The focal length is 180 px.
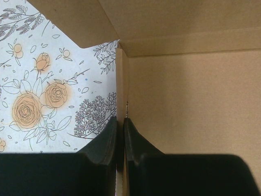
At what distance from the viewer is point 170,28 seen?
0.386ft

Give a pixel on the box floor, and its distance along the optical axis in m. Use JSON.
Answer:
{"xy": [212, 102], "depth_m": 0.142}

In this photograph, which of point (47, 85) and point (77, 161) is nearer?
point (77, 161)

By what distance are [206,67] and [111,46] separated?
87mm

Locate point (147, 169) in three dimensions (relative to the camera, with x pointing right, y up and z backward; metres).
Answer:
(0.004, -0.017, -0.041)

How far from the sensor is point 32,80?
0.19 m

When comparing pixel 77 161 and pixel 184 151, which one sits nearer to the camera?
pixel 77 161

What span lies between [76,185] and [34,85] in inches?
6.90

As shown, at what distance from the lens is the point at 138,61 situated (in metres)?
0.15

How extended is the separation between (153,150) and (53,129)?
0.427 ft

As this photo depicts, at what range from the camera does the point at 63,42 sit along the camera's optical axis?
17.9 centimetres

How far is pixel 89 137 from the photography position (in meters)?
0.17

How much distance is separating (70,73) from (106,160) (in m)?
0.12

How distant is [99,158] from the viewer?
0.225 feet

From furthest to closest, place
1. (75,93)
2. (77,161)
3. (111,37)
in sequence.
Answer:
(75,93) > (111,37) > (77,161)

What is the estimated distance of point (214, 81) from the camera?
14.2 centimetres

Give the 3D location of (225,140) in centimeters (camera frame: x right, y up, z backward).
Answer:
(7.5, -3.3, -13.9)

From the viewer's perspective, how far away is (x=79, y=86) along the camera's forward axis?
172 mm
